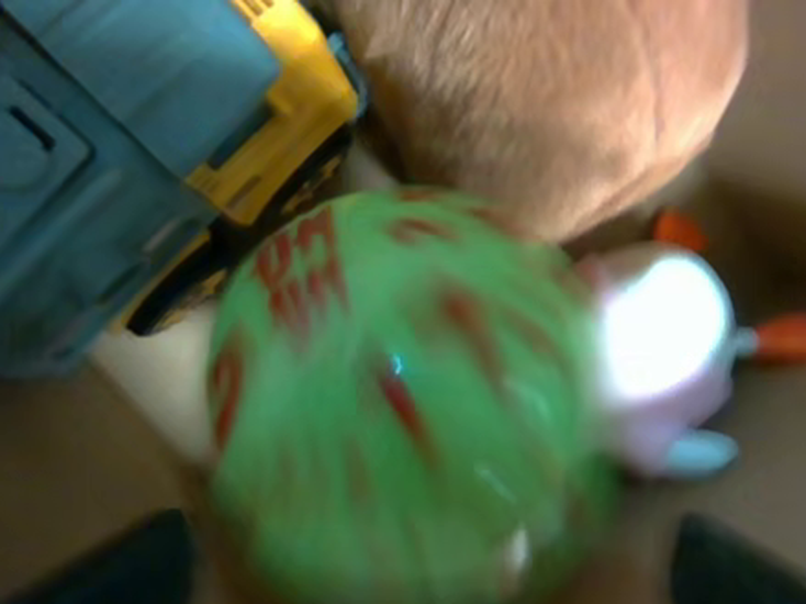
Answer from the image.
Give me the fingertip distance to the green ball. I need it in millimeters.
Answer: ~9 mm
